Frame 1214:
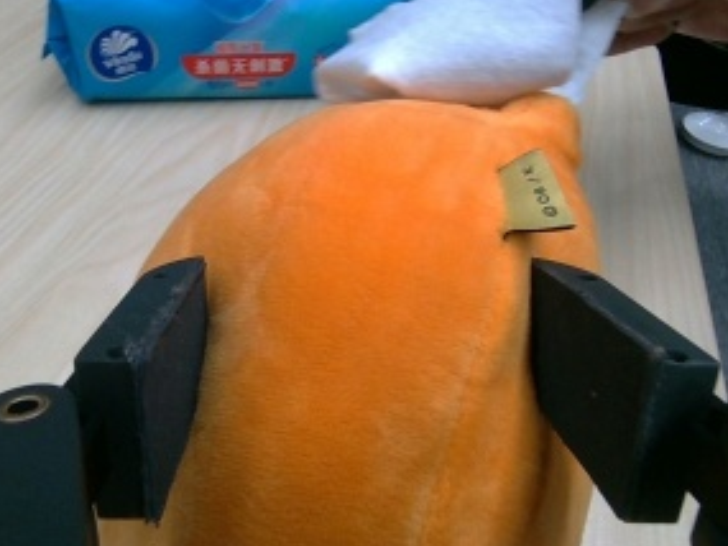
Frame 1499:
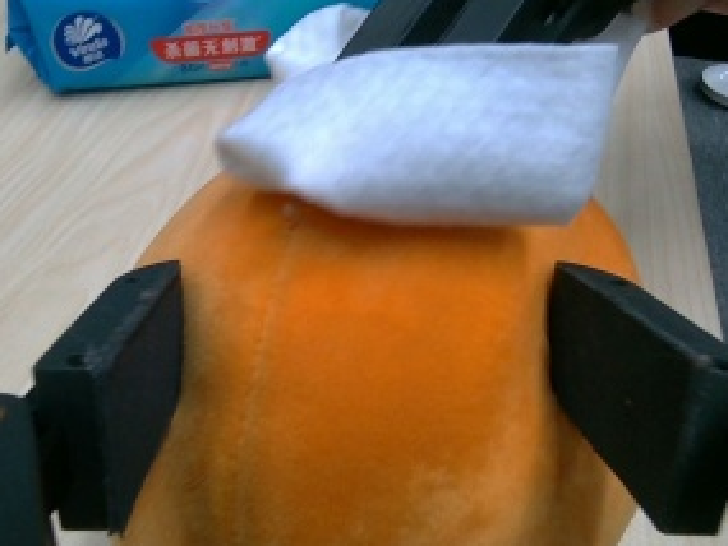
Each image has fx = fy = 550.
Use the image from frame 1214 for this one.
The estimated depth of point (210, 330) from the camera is 9 cm.
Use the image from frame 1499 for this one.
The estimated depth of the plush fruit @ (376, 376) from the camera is 7 cm.
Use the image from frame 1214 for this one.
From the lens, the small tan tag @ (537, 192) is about 9 cm away.
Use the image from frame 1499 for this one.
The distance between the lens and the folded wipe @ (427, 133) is 8 cm.
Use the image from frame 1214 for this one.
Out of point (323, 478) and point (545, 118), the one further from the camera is point (545, 118).
